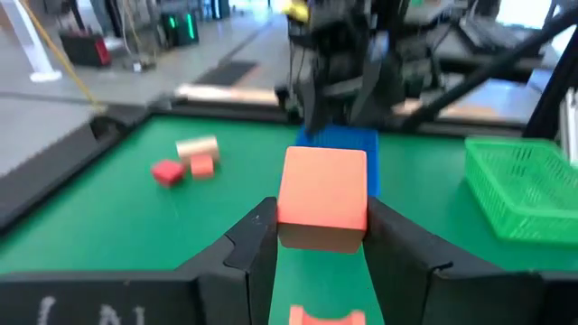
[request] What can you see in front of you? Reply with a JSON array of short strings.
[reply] ["orange-red cube", "black gripper fingers", "blue container", "green basket", "small red blocks", "tan block", "notched orange piece", "green work surface"]
[request] The spot at (322, 271) is how far from the red cube at (323, 195)? Reply in plain English.
[reply] Roughly 22.9 cm in a straight line.
[request] Measure the straight-line distance from the spot at (410, 114) to the spot at (469, 311). Reply in plain English.
[reply] 51.4 cm
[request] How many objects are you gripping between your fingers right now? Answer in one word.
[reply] One
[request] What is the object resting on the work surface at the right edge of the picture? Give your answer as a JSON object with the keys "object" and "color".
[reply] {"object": "basket", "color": "green"}
